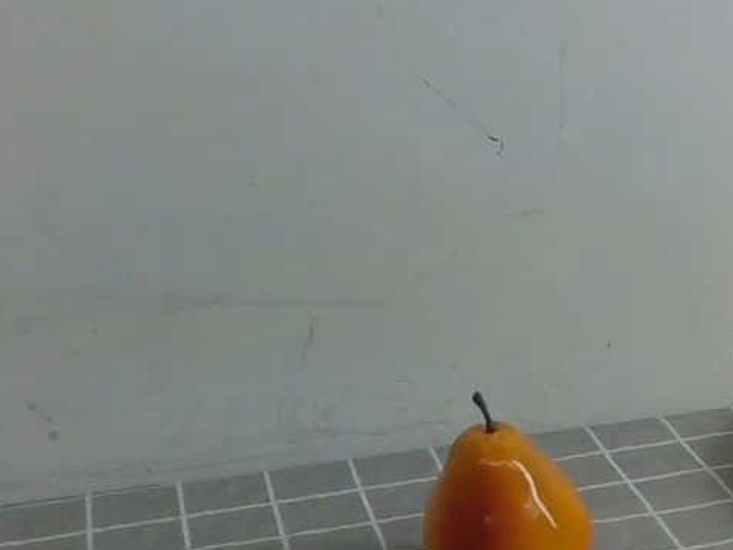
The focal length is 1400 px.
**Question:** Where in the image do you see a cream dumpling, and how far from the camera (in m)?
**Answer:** No cream dumpling in view.

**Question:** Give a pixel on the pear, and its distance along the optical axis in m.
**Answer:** column 505, row 530, 0.604 m

